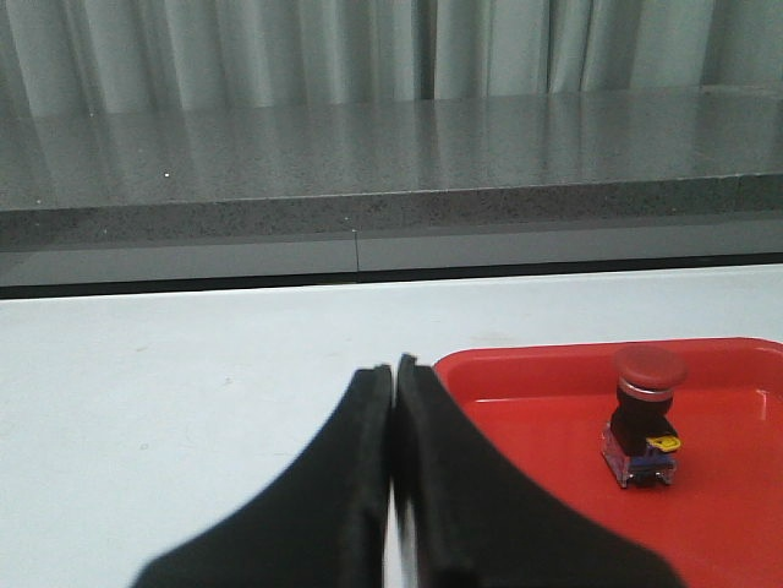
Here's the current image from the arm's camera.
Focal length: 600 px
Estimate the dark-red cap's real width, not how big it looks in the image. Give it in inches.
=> The estimated width of the dark-red cap is 1.4 in.
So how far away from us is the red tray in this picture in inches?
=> The camera sees the red tray at a depth of 16.9 in.
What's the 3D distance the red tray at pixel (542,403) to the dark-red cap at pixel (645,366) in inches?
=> The distance from the red tray at pixel (542,403) to the dark-red cap at pixel (645,366) is 4.3 in.
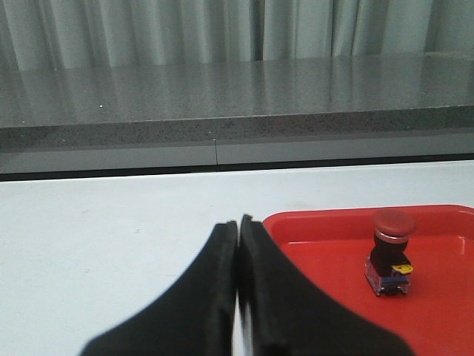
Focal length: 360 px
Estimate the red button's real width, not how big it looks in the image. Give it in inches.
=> The estimated width of the red button is 1.4 in.
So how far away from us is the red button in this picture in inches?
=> The camera sees the red button at a depth of 13.1 in.
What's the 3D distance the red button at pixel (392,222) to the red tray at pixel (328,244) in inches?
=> The distance from the red button at pixel (392,222) to the red tray at pixel (328,244) is 4.3 in.
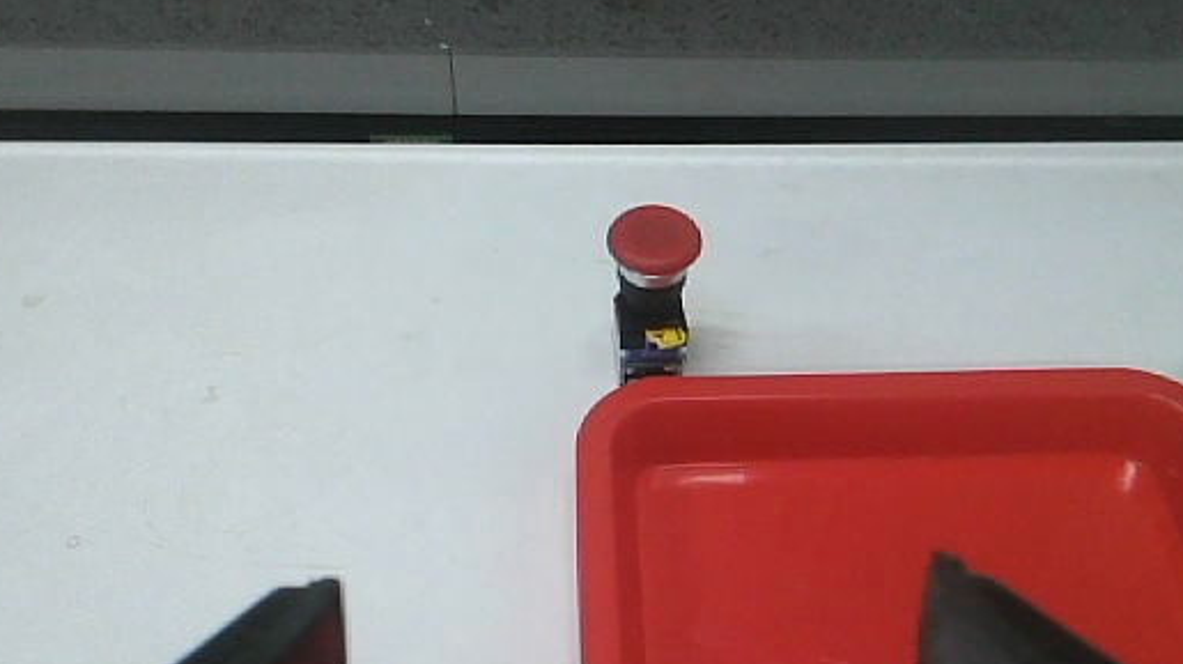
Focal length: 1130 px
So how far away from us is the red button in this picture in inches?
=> The camera sees the red button at a depth of 17.9 in.
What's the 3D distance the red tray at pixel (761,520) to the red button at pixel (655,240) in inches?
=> The distance from the red tray at pixel (761,520) to the red button at pixel (655,240) is 4.8 in.
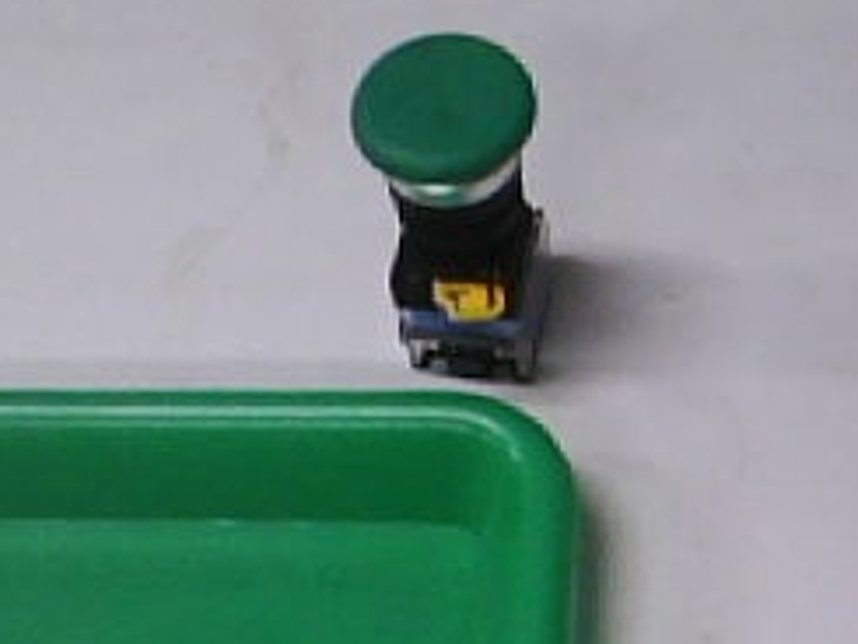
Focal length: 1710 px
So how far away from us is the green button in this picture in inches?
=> The camera sees the green button at a depth of 13.7 in.
